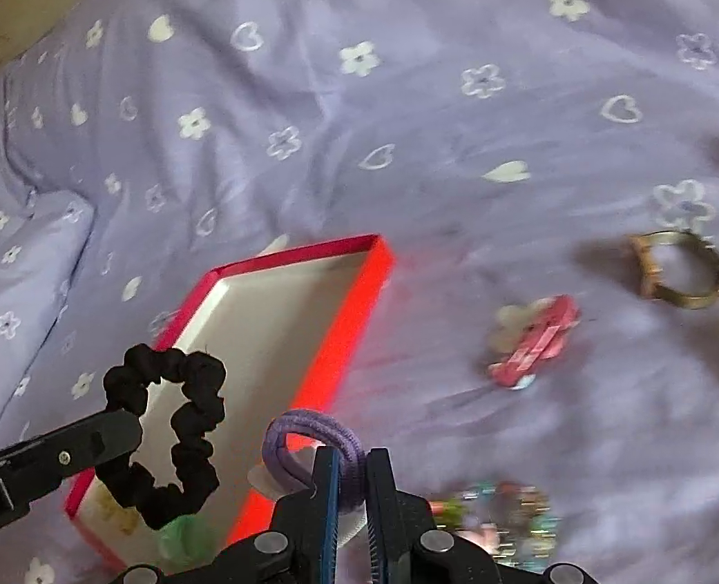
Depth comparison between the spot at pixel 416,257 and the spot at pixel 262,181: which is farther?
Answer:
the spot at pixel 262,181
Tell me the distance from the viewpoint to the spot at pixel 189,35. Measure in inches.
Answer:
roughly 17.7 inches
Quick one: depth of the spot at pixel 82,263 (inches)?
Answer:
roughly 26.3 inches
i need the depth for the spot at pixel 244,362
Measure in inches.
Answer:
roughly 12.8 inches
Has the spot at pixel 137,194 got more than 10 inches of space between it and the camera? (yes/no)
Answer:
yes
